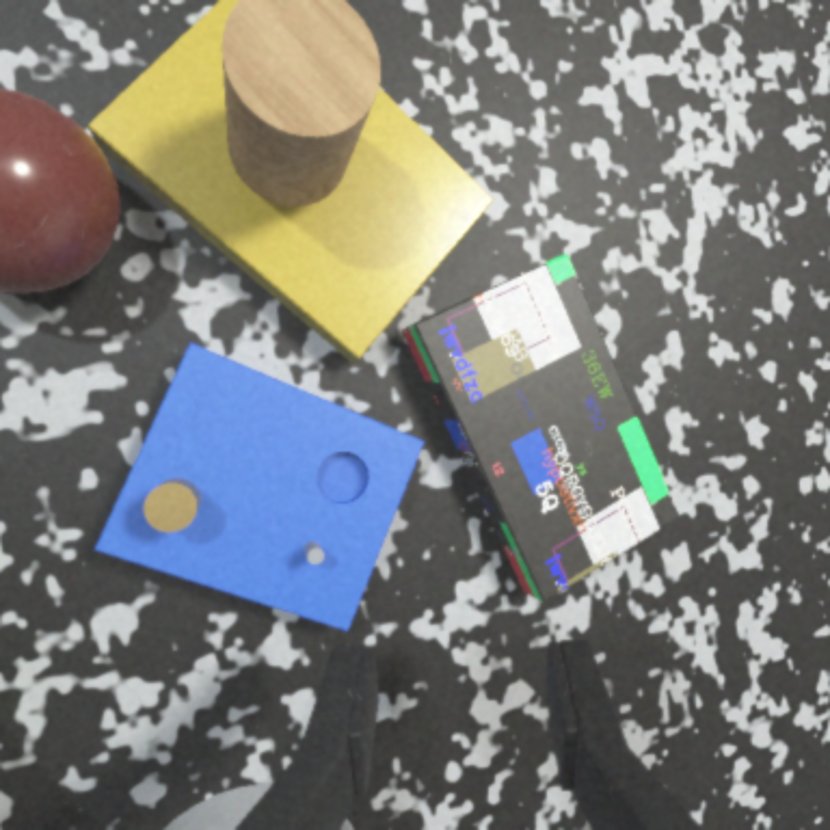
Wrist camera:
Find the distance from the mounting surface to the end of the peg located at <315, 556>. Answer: 1 centimeter
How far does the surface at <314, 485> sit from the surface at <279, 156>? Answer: 8 centimeters
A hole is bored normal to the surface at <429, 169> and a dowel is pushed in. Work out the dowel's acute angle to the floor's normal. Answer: 0 deg
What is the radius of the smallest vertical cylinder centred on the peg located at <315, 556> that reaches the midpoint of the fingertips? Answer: 4 centimeters
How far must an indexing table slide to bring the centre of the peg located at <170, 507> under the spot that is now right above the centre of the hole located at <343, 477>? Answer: 4 centimeters
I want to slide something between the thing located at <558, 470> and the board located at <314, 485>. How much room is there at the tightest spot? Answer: 1 centimeter
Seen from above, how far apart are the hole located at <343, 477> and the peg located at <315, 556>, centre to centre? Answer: 2 centimeters
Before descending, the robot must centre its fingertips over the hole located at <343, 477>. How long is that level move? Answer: 4 centimeters
